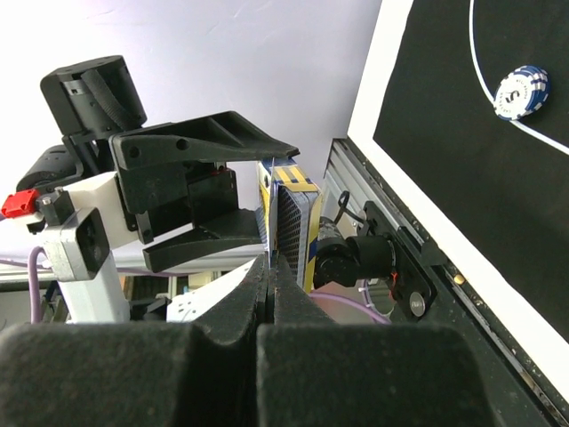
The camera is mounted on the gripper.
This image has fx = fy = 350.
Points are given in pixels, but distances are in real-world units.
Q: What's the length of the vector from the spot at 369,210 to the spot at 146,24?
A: 44.5 centimeters
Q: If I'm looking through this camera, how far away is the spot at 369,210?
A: 56.5 centimeters
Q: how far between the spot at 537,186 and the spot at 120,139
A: 32.9 centimeters
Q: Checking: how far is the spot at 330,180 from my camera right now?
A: 73.8 centimeters
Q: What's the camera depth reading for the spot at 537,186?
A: 29.3 centimeters
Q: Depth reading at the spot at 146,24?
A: 51.8 centimeters
